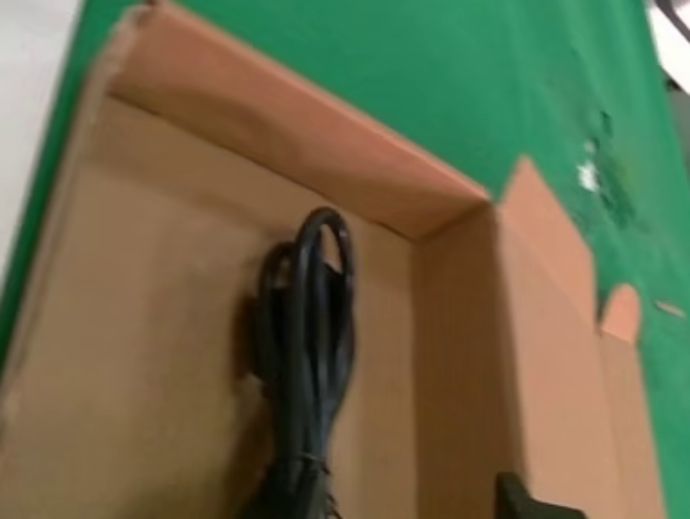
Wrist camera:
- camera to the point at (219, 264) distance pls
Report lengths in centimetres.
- 27.3 cm
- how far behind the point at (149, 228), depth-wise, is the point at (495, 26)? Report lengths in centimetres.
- 26.0 cm
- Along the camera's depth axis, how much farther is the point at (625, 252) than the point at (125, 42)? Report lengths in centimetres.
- 30.6 cm
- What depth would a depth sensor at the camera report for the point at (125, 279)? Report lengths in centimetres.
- 24.4 cm
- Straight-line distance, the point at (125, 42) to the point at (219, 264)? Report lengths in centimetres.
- 8.9 cm
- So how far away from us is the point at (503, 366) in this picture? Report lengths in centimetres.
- 29.8 cm
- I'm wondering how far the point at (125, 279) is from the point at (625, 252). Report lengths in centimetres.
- 40.8 cm
